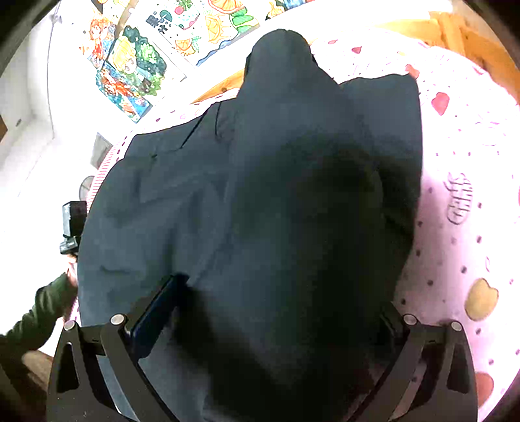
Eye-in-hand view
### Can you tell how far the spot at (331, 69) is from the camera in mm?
159 mm.

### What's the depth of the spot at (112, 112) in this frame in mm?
746 mm.

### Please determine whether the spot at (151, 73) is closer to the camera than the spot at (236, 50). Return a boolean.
False

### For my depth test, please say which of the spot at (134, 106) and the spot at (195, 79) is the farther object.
The spot at (134, 106).

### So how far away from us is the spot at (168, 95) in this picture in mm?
603 mm.

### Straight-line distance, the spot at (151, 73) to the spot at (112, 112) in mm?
471 mm.

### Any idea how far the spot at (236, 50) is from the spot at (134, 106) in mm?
588 mm.

